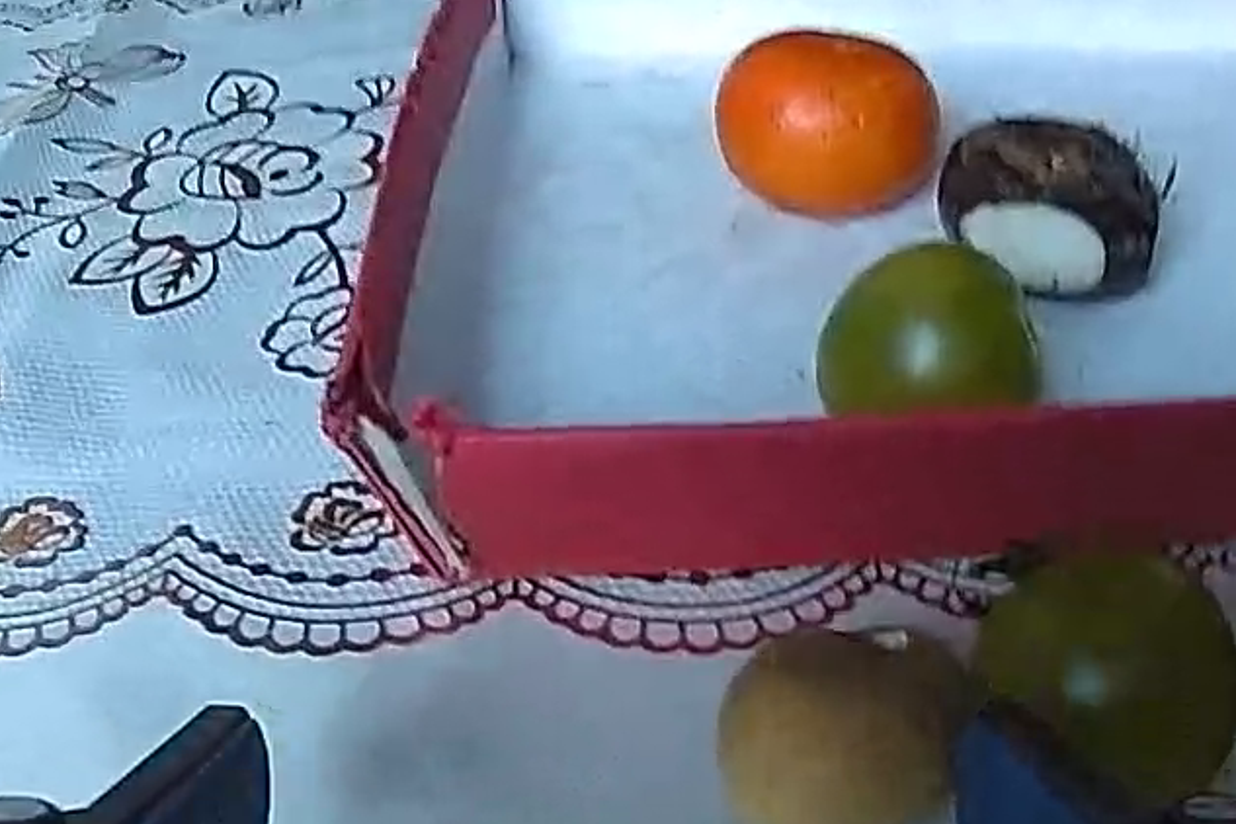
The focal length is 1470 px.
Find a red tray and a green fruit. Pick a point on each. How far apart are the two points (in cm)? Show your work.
Red tray: pixel (1024, 459), depth ≈ 19.1 cm
Green fruit: pixel (926, 332), depth ≈ 21.0 cm
Offset in the image plane ≈ 2.0 cm
Depth offset = 21.0 − 19.1 = 1.9 cm
Straight-line distance = √(offset in the image plane² + depth offset²) = √(2.0² + 1.9²) = 2.8 cm
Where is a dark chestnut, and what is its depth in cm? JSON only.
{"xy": [1053, 206], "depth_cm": 25.0}
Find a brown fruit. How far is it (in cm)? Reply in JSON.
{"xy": [838, 742], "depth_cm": 16.0}
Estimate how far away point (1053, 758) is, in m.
0.120
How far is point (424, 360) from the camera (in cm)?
22.8
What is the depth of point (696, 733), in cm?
18.6
